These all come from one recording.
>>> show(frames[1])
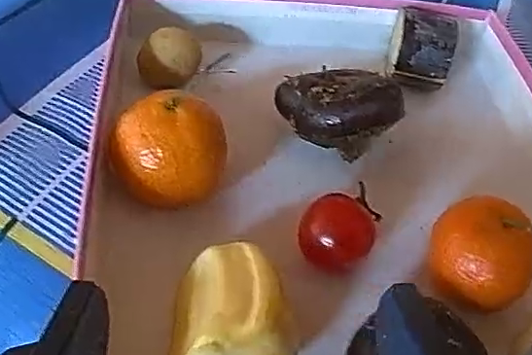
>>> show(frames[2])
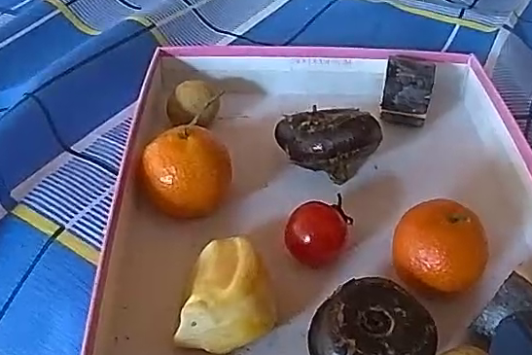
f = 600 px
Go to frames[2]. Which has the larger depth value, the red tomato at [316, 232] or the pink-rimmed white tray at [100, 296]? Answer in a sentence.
That's the red tomato.
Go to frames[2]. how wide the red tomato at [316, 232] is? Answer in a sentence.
I'd estimate 27 mm.
